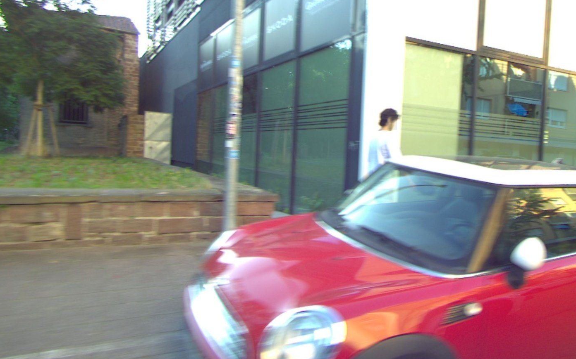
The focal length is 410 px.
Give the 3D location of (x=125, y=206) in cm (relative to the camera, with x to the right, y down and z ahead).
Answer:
(-196, 31, 516)

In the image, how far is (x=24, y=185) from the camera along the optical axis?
5.64m

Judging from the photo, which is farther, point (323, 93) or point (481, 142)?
point (481, 142)

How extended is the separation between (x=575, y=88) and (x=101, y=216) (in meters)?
35.5

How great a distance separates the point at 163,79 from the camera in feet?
62.2

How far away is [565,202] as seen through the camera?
8.05ft

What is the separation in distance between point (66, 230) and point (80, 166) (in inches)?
178

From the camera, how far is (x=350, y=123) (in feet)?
18.8

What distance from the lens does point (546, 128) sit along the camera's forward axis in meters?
28.5

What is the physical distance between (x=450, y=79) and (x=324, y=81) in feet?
26.0

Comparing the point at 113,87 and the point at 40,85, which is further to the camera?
the point at 40,85

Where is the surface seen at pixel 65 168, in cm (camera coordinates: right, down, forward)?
(-455, -24, 882)

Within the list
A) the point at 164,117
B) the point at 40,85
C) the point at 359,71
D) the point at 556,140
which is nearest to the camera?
the point at 359,71

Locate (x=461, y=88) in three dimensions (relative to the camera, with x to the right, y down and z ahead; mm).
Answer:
(9336, -4705, 21030)

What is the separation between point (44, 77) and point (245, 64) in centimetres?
977

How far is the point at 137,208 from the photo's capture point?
5.20m

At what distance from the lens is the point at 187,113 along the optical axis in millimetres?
14809

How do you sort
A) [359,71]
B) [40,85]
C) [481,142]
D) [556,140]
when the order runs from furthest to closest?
[556,140], [481,142], [40,85], [359,71]

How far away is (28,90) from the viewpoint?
1459 centimetres

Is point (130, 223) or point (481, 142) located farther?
point (481, 142)

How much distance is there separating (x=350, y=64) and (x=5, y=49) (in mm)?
12481

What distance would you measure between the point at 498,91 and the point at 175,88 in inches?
847

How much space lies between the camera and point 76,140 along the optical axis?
1834 centimetres
